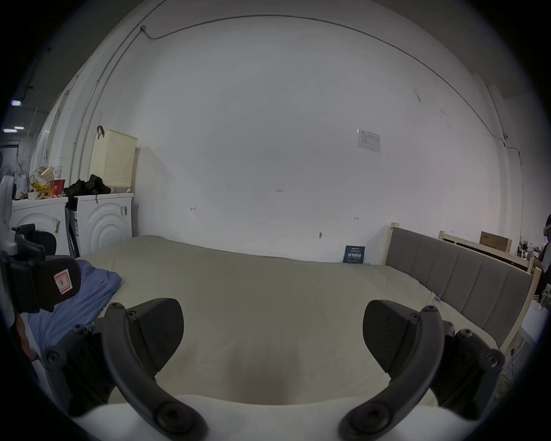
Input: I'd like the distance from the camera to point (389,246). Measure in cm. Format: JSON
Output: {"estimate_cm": 107.5}
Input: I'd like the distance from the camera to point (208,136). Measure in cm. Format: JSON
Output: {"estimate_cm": 107.9}
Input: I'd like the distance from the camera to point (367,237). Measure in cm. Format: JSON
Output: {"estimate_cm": 115.4}
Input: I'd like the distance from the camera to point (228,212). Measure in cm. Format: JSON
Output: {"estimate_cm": 114.8}
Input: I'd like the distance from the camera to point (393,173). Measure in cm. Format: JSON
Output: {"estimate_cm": 108.7}
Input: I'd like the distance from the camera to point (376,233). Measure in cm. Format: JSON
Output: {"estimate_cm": 114.9}
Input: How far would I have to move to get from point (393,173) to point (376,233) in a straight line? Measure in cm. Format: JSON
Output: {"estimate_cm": 52.6}
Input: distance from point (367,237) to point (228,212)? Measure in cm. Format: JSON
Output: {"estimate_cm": 108.2}
